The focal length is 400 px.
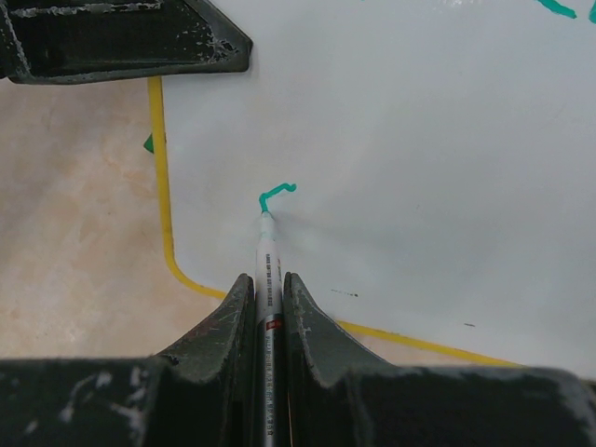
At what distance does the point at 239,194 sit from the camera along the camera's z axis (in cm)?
19.7

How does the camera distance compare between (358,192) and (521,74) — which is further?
(358,192)

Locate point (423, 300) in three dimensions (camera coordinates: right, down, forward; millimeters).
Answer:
(67, 41, 217)

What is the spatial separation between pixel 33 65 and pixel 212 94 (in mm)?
65

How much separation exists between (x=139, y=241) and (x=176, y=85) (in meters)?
0.148

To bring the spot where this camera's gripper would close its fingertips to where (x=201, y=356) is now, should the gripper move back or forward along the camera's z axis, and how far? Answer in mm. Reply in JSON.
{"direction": "back", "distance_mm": 74}

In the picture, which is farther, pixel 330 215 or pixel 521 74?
pixel 330 215

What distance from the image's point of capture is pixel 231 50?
0.493 feet

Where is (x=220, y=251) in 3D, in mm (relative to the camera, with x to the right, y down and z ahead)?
(-44, 16, 224)

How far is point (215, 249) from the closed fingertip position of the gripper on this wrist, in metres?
0.083

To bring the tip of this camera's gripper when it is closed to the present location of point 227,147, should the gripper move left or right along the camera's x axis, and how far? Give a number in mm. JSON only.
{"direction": "left", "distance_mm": 23}

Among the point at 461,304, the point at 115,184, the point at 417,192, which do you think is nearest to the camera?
the point at 417,192

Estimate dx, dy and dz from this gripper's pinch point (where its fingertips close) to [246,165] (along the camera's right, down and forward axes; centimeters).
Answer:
(-1.5, -4.8, 3.8)

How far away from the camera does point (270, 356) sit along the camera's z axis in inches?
3.93

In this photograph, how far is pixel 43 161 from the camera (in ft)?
0.981

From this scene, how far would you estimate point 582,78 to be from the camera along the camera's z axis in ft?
0.460

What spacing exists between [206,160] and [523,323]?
0.182 m

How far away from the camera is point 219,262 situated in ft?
0.750

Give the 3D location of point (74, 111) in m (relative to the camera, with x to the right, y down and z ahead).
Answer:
(-0.177, -0.089, 0.311)

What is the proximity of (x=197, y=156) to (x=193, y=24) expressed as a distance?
2.43 inches

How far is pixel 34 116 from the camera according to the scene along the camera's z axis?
30.9 centimetres

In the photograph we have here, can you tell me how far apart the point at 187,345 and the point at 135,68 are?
0.377ft

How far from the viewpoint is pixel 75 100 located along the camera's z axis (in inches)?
12.33

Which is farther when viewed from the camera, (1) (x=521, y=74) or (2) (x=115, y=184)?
(2) (x=115, y=184)

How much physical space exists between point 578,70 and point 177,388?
0.530 feet

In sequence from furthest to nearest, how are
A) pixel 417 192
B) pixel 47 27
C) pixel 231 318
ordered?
pixel 417 192, pixel 47 27, pixel 231 318

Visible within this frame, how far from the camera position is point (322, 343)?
8.4 centimetres
